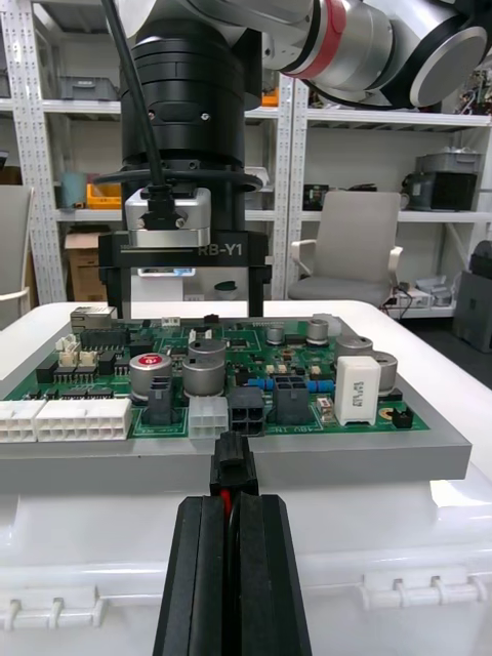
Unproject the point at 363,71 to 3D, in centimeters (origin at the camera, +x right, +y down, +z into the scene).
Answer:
(9.9, -20.9, 32.5)

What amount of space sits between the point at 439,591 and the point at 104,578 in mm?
133

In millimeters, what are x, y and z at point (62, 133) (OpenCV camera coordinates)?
(-1015, -1086, 2242)

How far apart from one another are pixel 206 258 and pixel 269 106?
2.190 m

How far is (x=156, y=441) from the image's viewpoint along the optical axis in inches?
5.93

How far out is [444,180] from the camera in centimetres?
244.4

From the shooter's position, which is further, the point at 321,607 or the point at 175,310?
the point at 175,310

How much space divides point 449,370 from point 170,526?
1.682ft

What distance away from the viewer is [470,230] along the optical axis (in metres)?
2.564

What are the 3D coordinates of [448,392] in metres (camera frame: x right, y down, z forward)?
(0.254, 0.081, 0.494)

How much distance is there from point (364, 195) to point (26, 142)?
1.750 m

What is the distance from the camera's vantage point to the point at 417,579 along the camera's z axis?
16.0 cm

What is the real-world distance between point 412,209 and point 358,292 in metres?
1.007

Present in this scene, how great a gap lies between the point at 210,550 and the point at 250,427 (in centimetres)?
7.0

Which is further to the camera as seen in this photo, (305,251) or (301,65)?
(305,251)

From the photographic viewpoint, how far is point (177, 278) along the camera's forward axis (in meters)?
2.437

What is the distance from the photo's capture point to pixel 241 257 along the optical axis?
0.266 meters

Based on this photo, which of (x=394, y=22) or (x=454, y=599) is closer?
(x=454, y=599)

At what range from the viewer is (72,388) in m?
0.191

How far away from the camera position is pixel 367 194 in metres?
2.019

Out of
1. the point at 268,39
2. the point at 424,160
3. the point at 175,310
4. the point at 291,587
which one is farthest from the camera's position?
the point at 424,160

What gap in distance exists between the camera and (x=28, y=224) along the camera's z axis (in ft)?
3.815

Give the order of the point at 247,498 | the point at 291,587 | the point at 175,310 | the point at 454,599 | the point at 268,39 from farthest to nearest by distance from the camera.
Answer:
the point at 175,310 > the point at 268,39 > the point at 454,599 > the point at 247,498 > the point at 291,587
